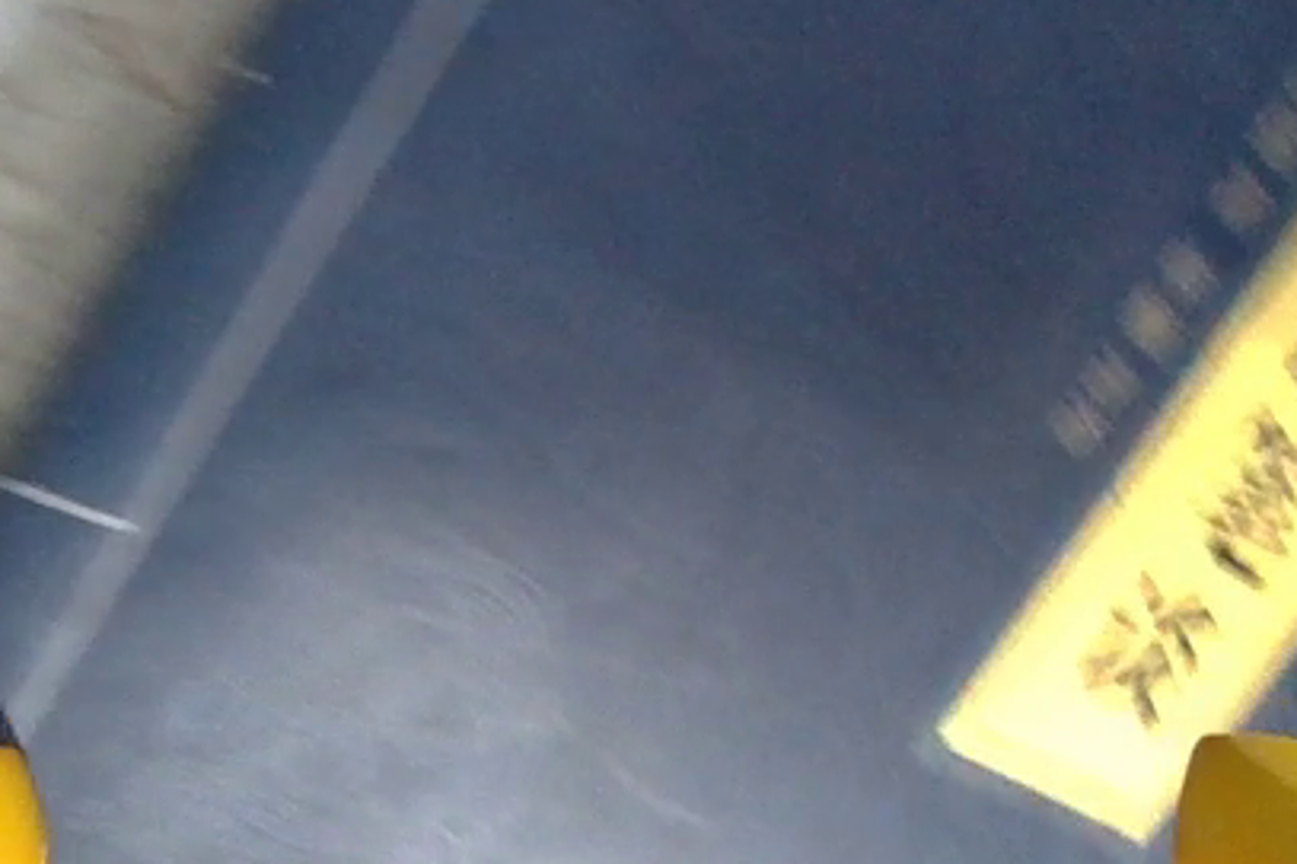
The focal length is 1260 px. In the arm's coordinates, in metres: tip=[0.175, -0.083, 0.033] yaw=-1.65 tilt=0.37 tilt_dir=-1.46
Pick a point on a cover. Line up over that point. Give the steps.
Cover: pixel (664, 371)
Where the gripper would land: (529, 682)
Gap right in the picture ≈ 0.012 m
Gap up in the picture ≈ 0.027 m
Picture right, in the arm's axes = (cos(yaw), sin(yaw)) = (cos(-1.65), sin(-1.65)) = (-0.079, -0.997)
Picture up, in the arm's axes = (-sin(yaw), cos(yaw)) = (0.997, -0.079)
Move = gap right × picture right + gap up × picture up = 0.012 × (-0.079, -0.997) + 0.027 × (0.997, -0.079) = (0.026, -0.014) m
New position = tip + move = (0.175, -0.083) + (0.026, -0.014) = (0.201, -0.097) m
Length of the move = √(0.026² + (-0.014)²) = 0.030 m
Lined up to begin with (within 0.02 m)? 0.030 ≥ 0.02, so no
